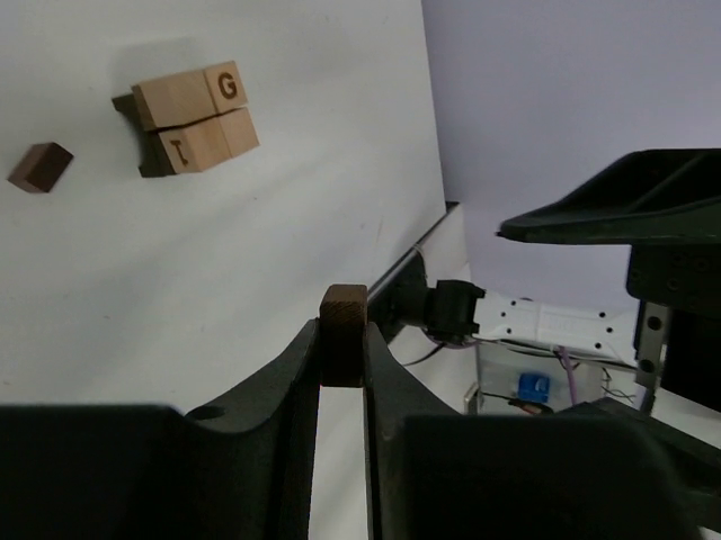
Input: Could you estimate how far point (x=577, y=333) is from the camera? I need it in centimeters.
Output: 50.7 centimeters
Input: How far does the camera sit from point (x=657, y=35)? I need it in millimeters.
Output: 581 millimeters
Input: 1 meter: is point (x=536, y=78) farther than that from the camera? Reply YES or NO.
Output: NO
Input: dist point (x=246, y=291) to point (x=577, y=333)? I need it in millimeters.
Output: 375 millimeters
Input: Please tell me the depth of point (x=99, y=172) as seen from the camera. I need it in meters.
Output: 0.314 meters
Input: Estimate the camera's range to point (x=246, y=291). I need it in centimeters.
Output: 44.2 centimeters
